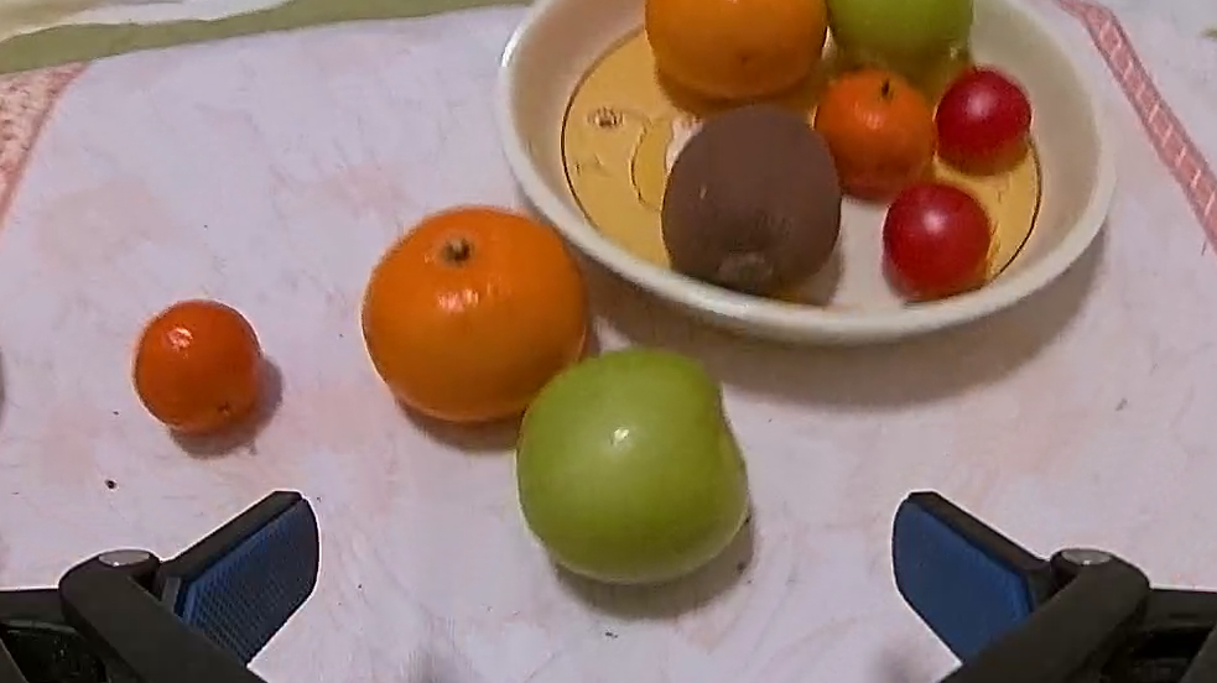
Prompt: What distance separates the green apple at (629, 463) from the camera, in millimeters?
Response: 188 mm from the camera.

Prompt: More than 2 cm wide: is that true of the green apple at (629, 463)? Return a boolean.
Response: True

